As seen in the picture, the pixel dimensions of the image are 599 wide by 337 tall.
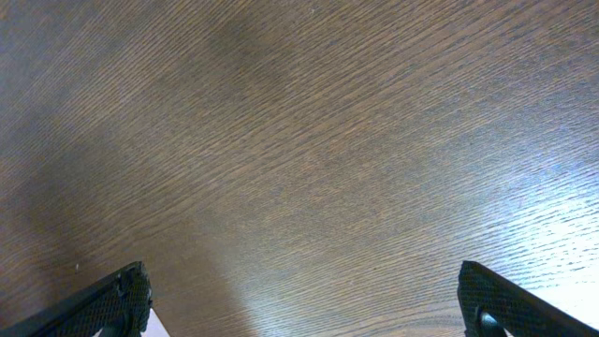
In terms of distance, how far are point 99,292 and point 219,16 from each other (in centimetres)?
18.9

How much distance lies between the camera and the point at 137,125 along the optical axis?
246 mm

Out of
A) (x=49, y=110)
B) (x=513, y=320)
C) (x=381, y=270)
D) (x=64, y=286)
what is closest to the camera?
(x=513, y=320)

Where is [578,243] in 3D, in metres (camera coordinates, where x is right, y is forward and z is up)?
(0.179, 0.191, -0.049)

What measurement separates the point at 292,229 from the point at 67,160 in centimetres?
21.5

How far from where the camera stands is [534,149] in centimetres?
18.2

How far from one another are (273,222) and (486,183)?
5.94 inches

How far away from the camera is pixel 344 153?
0.21m

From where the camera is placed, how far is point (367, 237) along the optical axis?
0.734 feet

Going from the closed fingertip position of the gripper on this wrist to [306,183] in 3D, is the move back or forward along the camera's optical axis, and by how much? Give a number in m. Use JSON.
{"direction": "forward", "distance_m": 0.129}

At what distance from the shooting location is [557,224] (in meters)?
0.19

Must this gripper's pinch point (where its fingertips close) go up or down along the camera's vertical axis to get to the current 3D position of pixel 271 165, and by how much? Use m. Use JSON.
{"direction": "up", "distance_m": 0.036}

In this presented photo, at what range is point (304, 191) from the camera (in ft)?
0.74

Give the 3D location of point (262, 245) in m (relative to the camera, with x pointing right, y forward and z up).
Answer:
(-0.028, 0.248, -0.064)

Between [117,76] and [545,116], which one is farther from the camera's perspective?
[117,76]

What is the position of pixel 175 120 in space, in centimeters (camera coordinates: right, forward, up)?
(-9.4, 23.6, 3.7)

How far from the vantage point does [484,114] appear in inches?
7.25

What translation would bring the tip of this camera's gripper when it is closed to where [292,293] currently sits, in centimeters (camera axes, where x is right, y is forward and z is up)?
(-0.3, 15.8, -7.1)

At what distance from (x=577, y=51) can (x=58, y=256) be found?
0.46m

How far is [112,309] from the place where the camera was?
2.99 inches

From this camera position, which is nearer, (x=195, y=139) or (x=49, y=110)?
(x=195, y=139)

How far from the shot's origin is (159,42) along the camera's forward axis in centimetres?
22.2

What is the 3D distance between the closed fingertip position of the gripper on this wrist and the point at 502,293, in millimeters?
55

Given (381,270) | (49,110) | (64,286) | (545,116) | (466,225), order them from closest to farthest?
(545,116) < (466,225) < (381,270) < (49,110) < (64,286)

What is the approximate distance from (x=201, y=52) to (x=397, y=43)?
13.4 cm

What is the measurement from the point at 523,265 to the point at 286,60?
21.1cm
